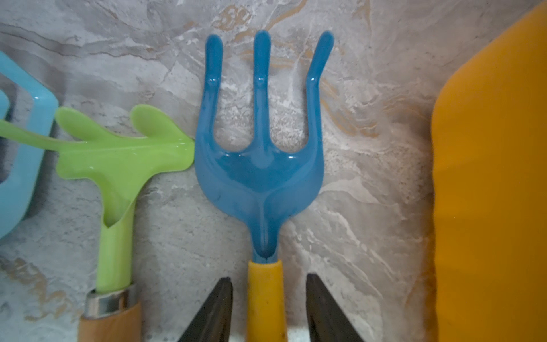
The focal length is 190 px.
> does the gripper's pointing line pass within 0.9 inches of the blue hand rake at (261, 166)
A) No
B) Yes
A) No
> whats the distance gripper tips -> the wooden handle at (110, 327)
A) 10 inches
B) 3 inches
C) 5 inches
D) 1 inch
B) 3 inches
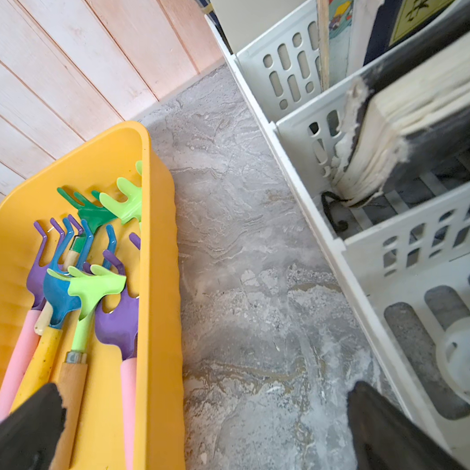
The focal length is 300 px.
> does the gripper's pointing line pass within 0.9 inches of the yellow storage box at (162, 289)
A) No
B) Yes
A) No
